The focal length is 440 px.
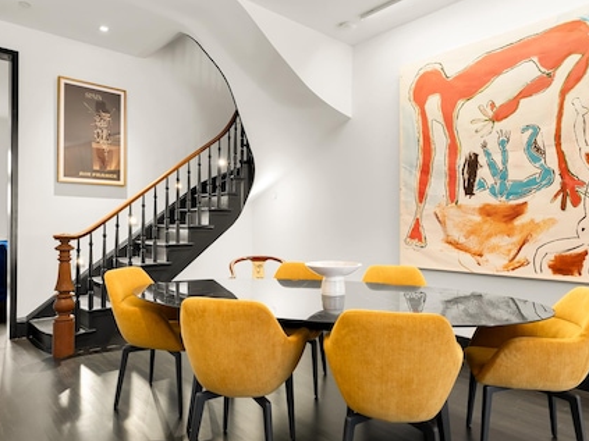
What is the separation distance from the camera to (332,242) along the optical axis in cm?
494

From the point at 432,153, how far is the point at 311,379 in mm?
2200

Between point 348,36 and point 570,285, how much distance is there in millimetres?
3034

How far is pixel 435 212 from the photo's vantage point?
397 centimetres

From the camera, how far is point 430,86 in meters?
4.03

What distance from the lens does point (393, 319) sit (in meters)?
1.56

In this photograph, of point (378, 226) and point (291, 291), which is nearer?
point (291, 291)

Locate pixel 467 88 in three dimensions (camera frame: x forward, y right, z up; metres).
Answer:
(3.79, 1.43, 1.09)

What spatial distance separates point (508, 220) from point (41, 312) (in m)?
4.58

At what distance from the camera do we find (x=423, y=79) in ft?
13.4

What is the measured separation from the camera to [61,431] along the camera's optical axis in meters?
2.33

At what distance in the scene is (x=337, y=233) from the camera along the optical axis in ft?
16.0

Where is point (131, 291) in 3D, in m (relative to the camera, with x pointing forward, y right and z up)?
(2.75, -1.03, -0.45)

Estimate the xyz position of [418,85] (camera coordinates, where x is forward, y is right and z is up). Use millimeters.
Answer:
(4115, 1115, 1214)

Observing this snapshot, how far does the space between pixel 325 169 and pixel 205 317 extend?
3.42m

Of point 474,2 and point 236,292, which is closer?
point 236,292

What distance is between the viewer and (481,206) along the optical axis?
3.68 m

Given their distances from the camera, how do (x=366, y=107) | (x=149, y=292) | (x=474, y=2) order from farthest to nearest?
(x=366, y=107)
(x=474, y=2)
(x=149, y=292)

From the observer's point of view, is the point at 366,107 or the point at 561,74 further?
the point at 366,107

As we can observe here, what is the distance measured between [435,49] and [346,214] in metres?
1.77

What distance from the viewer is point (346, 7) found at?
13.1 ft

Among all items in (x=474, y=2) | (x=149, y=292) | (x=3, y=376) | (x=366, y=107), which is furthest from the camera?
(x=366, y=107)

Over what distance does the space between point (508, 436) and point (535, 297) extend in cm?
133
